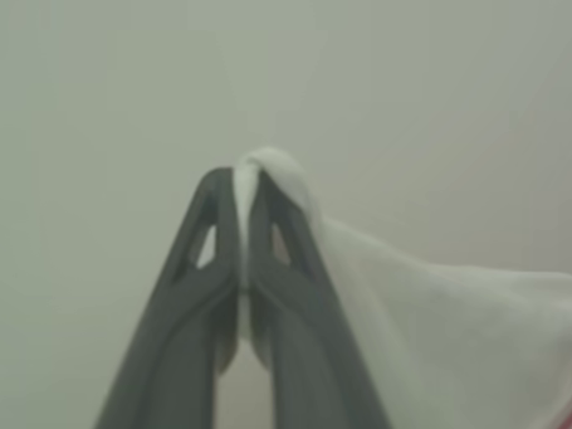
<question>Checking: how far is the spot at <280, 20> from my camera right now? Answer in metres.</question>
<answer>It's about 0.30 m away.</answer>
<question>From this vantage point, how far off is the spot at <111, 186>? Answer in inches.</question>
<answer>I'd say 12 in.</answer>
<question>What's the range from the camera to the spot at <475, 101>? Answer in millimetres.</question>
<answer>Close to 380 mm.</answer>
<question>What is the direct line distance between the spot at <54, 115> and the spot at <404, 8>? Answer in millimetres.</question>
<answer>The distance is about 187 mm.</answer>
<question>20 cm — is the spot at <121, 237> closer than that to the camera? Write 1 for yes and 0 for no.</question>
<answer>0</answer>
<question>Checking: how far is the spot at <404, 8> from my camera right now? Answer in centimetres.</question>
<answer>Roughly 31 cm from the viewpoint.</answer>
